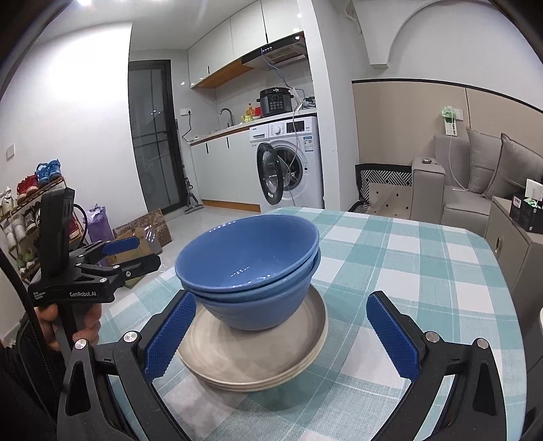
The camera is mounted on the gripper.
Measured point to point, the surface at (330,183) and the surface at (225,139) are 121.8 centimeters apart.
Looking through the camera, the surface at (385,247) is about 40.8 centimeters away.
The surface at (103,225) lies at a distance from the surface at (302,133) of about 153.8 centimeters.
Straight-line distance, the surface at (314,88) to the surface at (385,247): 128.5 centimeters.
